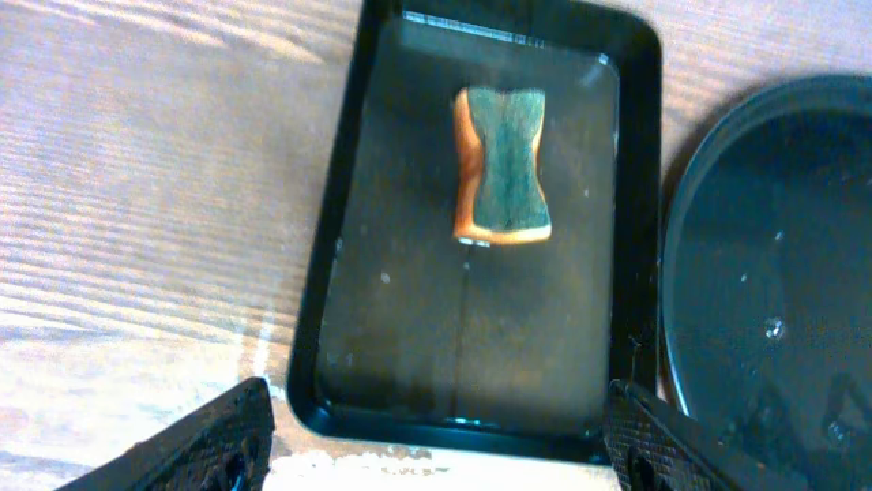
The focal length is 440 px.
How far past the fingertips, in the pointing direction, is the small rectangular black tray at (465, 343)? 13.5 cm
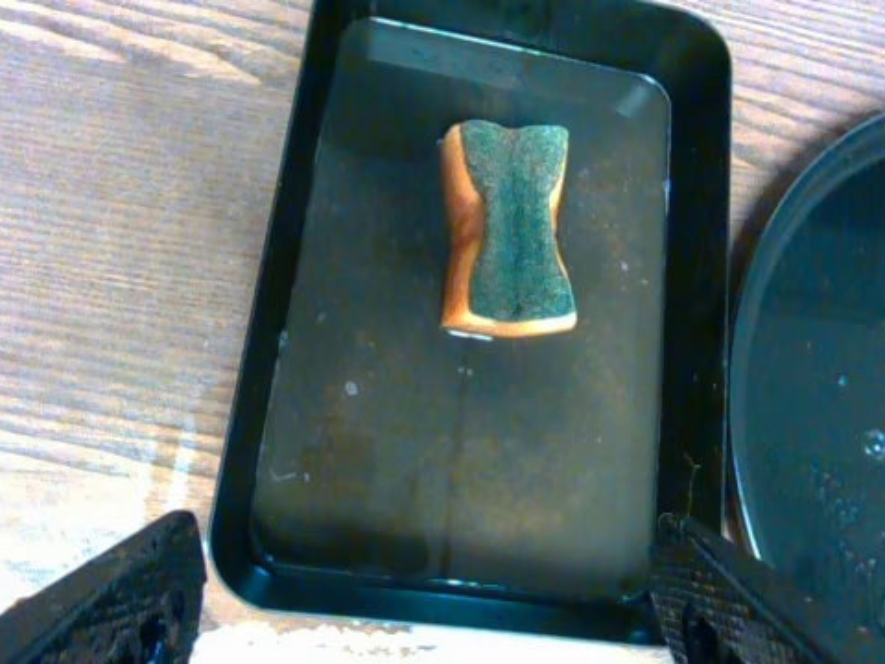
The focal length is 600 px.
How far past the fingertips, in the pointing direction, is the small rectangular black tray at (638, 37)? 24.7 cm
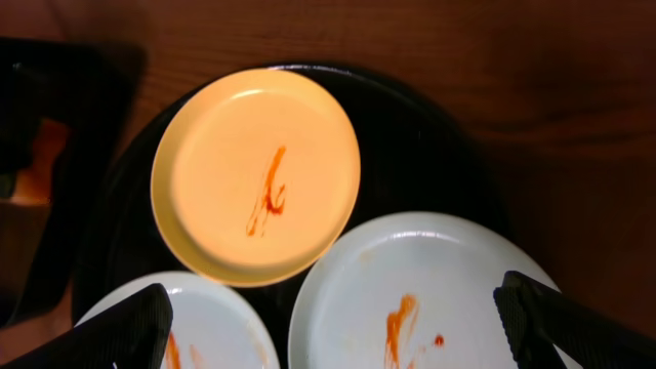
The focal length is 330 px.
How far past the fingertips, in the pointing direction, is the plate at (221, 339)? 11.4 cm
